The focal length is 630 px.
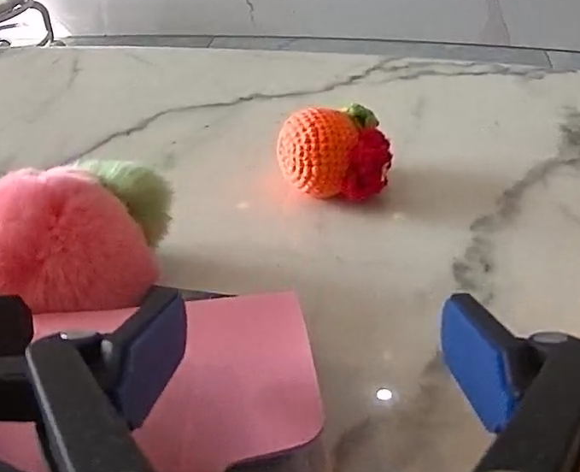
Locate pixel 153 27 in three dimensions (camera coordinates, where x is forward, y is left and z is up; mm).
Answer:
(1525, 347, 514)

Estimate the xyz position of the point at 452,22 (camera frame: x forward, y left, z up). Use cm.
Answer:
(138.2, -37.3, 48.4)

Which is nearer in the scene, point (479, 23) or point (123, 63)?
point (123, 63)

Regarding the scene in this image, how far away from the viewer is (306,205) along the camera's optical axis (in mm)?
310

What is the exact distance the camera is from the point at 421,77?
1.348 feet

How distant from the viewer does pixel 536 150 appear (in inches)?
13.29

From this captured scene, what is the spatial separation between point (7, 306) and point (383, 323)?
14.4 centimetres

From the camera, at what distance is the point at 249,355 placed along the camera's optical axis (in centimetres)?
18.3

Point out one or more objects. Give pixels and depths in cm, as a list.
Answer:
- crocheted orange [324, 150]: 29.1 cm

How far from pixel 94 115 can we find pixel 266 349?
26.4cm

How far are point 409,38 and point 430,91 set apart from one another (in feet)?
3.658

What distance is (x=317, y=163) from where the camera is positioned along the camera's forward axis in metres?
0.292

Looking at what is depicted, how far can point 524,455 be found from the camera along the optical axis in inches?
2.69

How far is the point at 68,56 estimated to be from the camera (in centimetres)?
47.0

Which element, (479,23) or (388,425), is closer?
(388,425)

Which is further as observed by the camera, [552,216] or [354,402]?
[552,216]

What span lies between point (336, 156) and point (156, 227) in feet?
0.295

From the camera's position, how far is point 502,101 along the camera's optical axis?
1.248 ft
